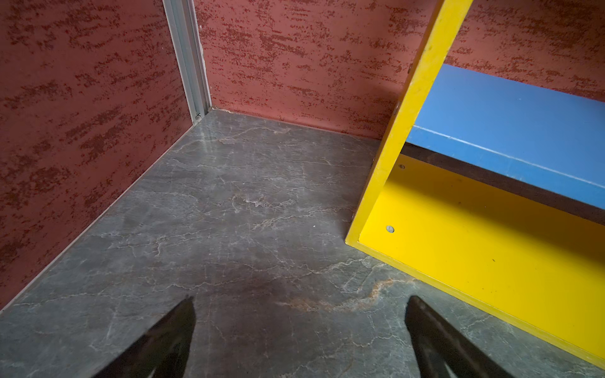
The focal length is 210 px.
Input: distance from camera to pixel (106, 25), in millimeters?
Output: Estimated at 255 millimeters.
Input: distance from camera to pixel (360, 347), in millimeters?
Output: Estimated at 179 millimeters.
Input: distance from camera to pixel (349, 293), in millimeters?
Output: Estimated at 209 millimeters.
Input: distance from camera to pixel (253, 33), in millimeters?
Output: Estimated at 364 millimeters.
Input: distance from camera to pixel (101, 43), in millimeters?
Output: Estimated at 253 millimeters.
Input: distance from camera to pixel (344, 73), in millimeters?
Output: Estimated at 375 millimeters.
